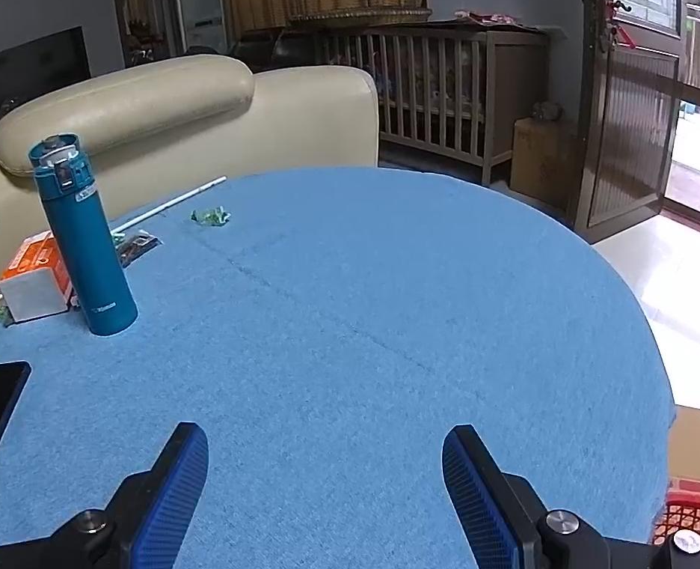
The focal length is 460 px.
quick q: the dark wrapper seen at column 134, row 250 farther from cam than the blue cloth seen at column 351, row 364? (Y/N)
Y
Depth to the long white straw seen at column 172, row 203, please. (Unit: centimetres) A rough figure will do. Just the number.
79
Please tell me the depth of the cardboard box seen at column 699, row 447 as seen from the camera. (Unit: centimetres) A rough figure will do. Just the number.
49
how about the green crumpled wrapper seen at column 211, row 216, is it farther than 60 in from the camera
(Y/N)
N
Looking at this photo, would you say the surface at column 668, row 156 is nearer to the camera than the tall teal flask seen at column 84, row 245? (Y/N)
N
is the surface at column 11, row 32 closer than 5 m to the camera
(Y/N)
Y
